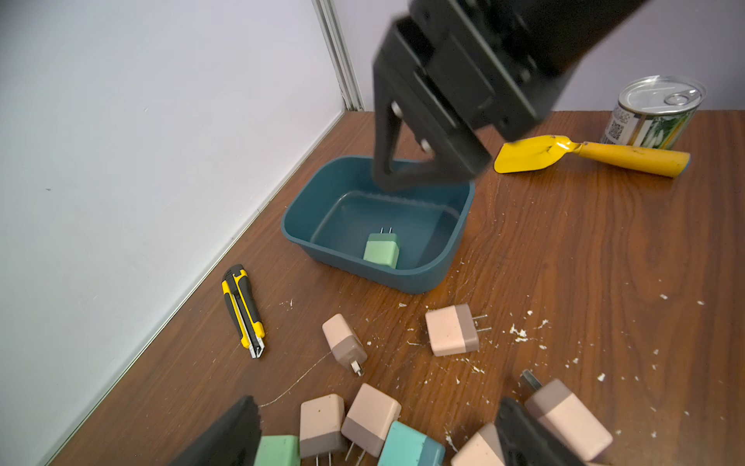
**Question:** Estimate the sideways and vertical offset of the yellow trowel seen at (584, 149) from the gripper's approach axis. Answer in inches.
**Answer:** The gripper should go 10.8 in right and 1.9 in up.

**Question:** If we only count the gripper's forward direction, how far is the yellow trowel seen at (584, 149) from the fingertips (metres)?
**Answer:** 0.296 m.

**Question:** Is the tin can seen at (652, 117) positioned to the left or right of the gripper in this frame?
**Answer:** My answer: right.

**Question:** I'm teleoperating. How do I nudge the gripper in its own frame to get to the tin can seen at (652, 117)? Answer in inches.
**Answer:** The hand-frame displacement from the fingertips to the tin can seen at (652, 117) is 12.4 in right, 3.3 in up and 10.5 in forward.

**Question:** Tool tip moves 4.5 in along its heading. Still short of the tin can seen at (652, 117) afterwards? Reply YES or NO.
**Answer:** YES

